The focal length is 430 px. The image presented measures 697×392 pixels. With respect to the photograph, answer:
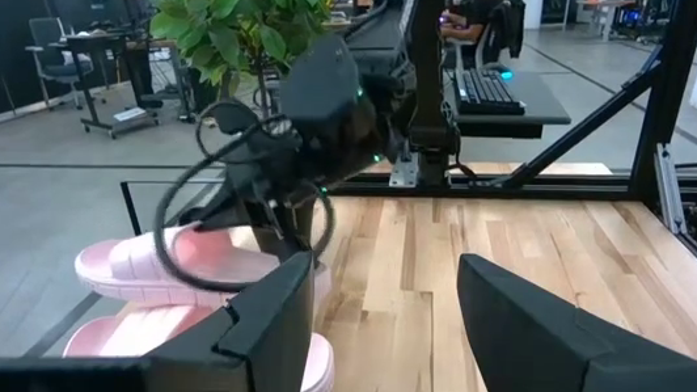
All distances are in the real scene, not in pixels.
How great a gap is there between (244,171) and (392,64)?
0.155 m

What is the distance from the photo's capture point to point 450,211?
751 mm

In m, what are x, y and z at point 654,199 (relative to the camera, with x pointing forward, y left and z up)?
(0.722, -0.526, -0.007)

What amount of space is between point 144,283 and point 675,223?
754 mm

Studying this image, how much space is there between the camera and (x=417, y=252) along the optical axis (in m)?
0.645

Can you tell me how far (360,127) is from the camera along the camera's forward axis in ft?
1.095

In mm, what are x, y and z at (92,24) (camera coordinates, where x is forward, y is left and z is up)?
(3723, 2267, 1519)

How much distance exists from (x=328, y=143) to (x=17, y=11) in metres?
4.732

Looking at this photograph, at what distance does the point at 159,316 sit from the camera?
1.274 ft

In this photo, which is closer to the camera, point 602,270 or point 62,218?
point 602,270

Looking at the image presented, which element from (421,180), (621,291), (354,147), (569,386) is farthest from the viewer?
(421,180)

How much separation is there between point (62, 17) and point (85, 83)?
1.822ft

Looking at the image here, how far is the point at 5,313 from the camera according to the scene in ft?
5.891

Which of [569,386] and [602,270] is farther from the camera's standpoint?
[602,270]

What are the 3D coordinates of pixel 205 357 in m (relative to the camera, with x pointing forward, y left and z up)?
(0.058, 0.020, -0.022)

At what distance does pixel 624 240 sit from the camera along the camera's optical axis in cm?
64.0

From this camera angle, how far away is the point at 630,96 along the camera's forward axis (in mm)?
684

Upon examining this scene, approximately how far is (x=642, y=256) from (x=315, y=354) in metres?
0.514

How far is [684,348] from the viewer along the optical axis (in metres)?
0.455

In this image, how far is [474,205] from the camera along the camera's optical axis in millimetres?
766

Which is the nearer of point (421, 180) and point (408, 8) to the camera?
point (408, 8)

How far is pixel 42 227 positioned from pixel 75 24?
7.153 ft

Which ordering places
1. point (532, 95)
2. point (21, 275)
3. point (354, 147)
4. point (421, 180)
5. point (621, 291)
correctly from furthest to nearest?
point (21, 275) > point (532, 95) > point (421, 180) > point (621, 291) > point (354, 147)
